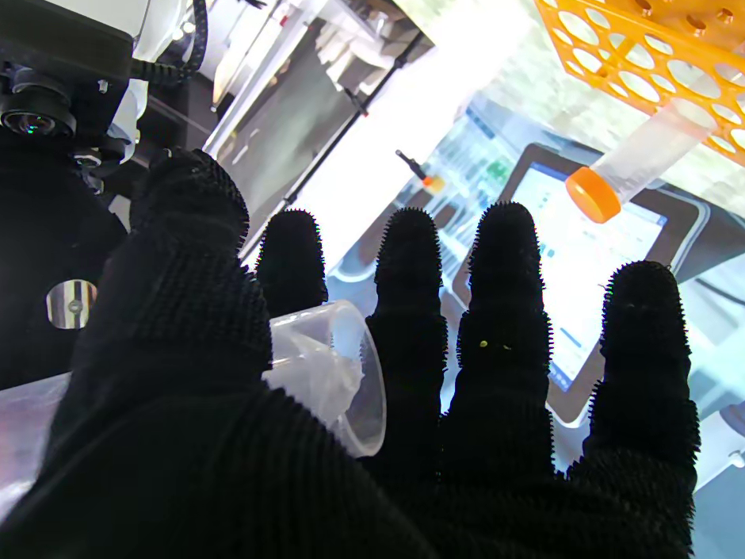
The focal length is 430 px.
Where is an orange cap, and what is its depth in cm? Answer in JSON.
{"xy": [594, 195], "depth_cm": 24.6}
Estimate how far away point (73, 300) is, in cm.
14.5
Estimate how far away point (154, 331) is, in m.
0.065
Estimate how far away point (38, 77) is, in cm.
12.3
